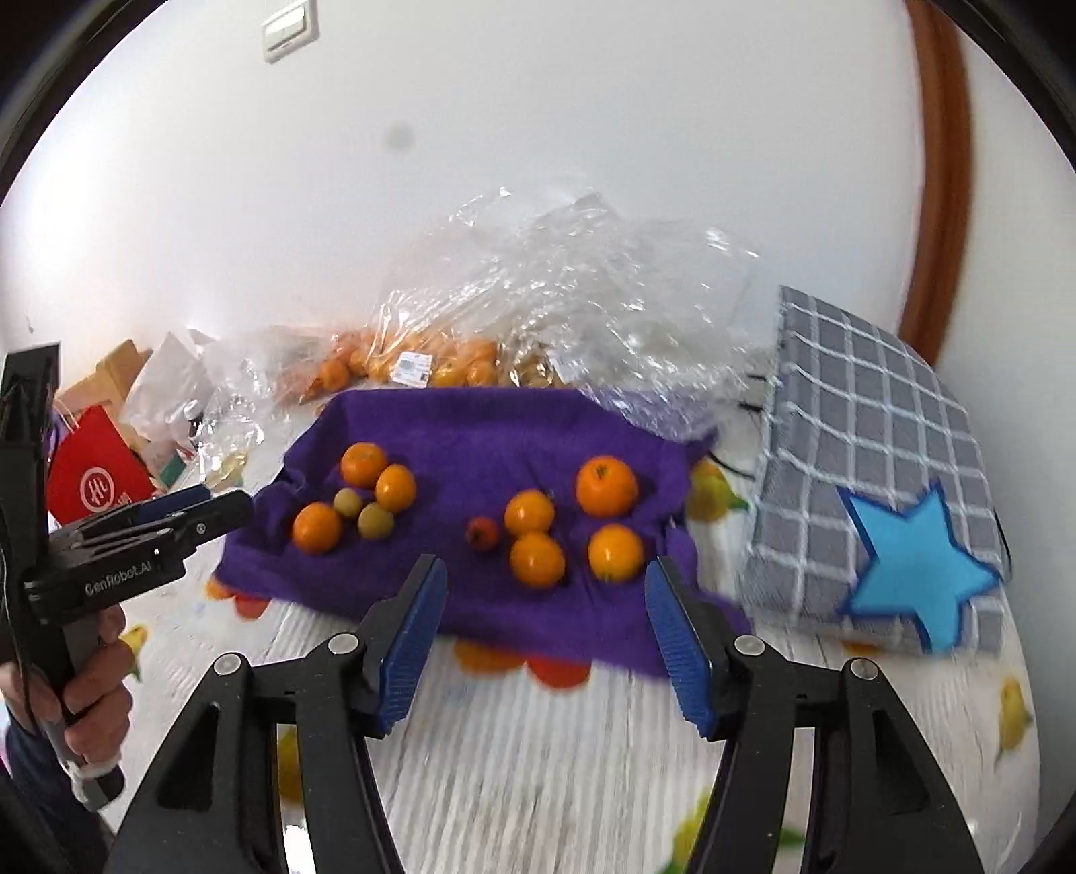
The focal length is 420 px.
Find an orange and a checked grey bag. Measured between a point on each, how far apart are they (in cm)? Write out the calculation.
Orange: at (606, 489), depth ≈ 27.1 cm
Checked grey bag: at (861, 417), depth ≈ 27.9 cm
Gap in the image plane ≈ 23.6 cm
Depth gap = 27.9 - 27.1 = 0.8 cm
Distance = √(gap in the image plane² + depth gap²) = √(23.6² + 0.8²) = 23.6 cm
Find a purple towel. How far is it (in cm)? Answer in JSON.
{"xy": [476, 447], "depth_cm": 36.0}
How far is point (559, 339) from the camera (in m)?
0.377
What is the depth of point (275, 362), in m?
0.401
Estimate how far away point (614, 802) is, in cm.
15.5
